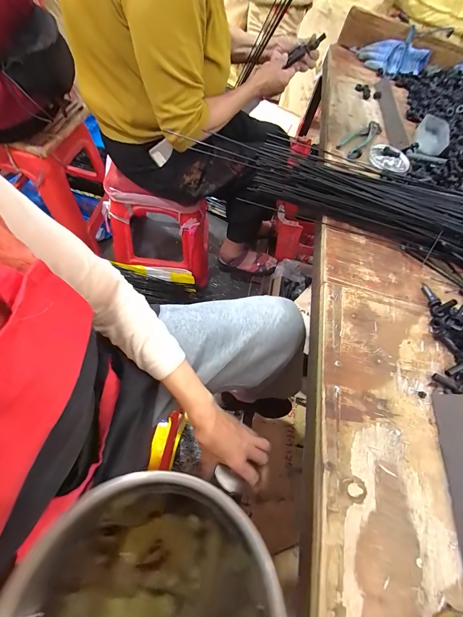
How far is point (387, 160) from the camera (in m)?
0.62
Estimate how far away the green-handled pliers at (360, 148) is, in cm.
64.4
